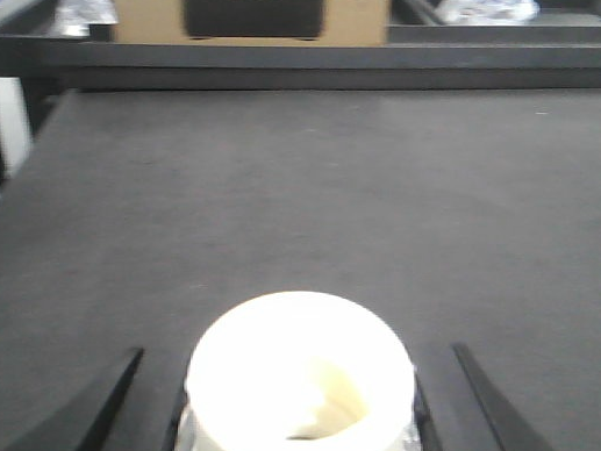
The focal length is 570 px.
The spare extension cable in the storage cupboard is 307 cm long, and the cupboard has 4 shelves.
From the camera, how far is the spot at pixel (476, 177) in centimetres? A rough figure will do. Format: JSON
Answer:
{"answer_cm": 77}
Is the separation between the spot at pixel (379, 439) and the camera under 19 cm? Format: JSON
Answer:
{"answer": true}
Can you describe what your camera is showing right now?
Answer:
I see a mostly empty dark grey surface, with a bright, rounded whitish object close to the camera between my dark gripper fingers. Along the far edge is a dark bar, and beyond it are something tan with a black patch and some clear, crinkled plastic-like material.
Work out how much farther the spot at pixel (221, 226) lies from the camera than the spot at pixel (207, 299) does. (Unit: centimetres) A rough figure will do. Format: JSON
Answer:
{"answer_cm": 11}
Quick one: the spot at pixel (452, 201) or the point seen at (298, 430), which is farther out from the camera? Format: JSON
Answer:
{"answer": "spot at pixel (452, 201)"}
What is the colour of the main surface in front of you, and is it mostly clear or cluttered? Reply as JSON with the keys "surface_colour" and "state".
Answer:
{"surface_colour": "dark grey", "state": "mostly clear"}
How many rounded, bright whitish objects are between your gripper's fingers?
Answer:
There is one.
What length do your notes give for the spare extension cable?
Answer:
307 cm
